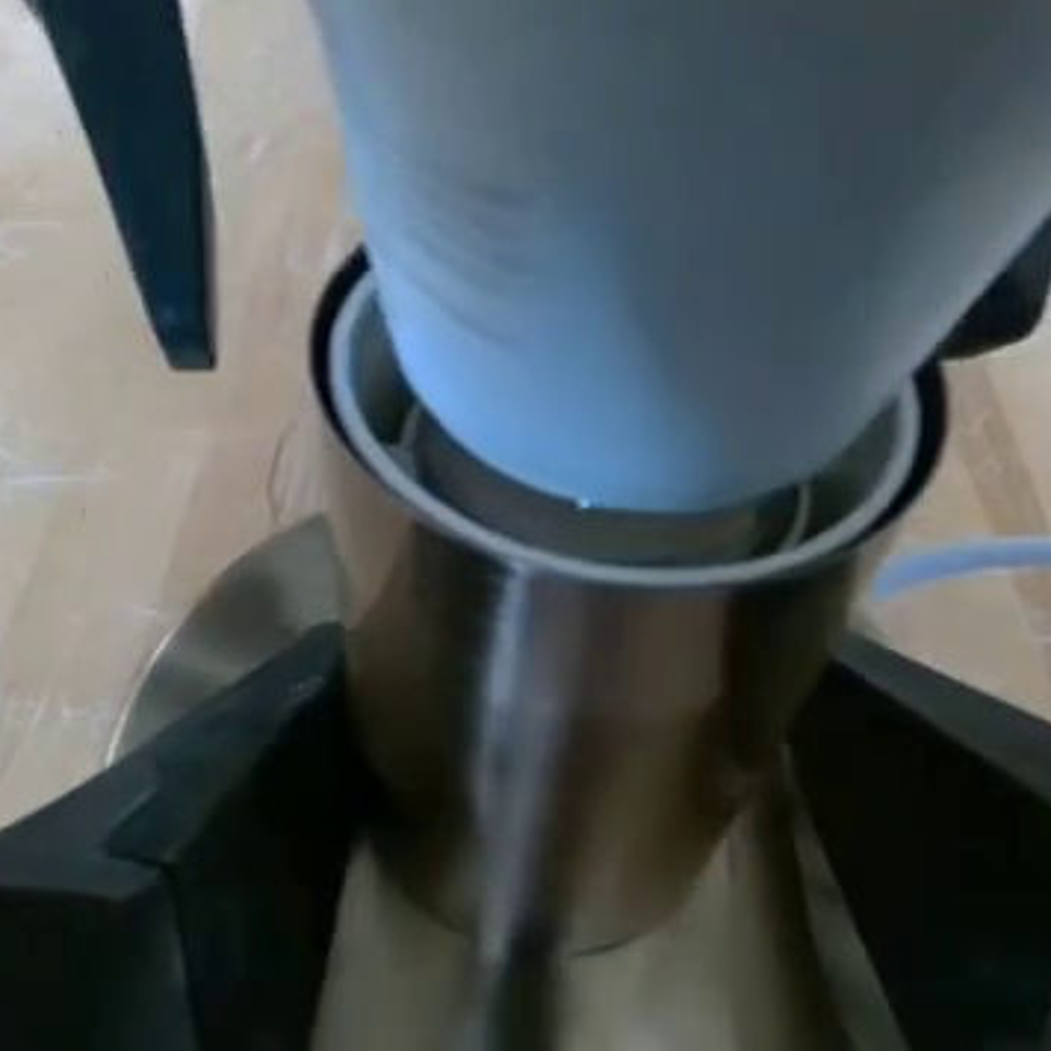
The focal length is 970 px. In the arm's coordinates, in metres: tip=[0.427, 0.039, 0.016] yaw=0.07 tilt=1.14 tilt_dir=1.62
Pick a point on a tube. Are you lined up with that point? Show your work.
Tube: at (432, 786)
Spot straight below the gripper: (558, 789)
Error right in the image ≈ -0.016 m
Error up in the image ≈ -0.018 m
Image right, in the arm's axes = (cos(yaw), sin(yaw)) = (cos(0.07), sin(0.07)) = (0.998, 0.070)
Image up, in the arm's axes = (-sin(yaw), cos(yaw)) = (-0.070, 0.998)
Move = error right × image right + error up × image up = -0.016 × (0.998, 0.070) + (-0.018) × (-0.070, 0.998) = (-0.015, -0.019) m
Target = tip + move = (0.427, 0.039) + (-0.015, -0.019) = (0.412, 0.020) m
Length of the move = √((-0.015)² + (-0.019)²) = 0.024 m
Lined up (within 0.02 m)? 0.024 ≥ 0.02, so no
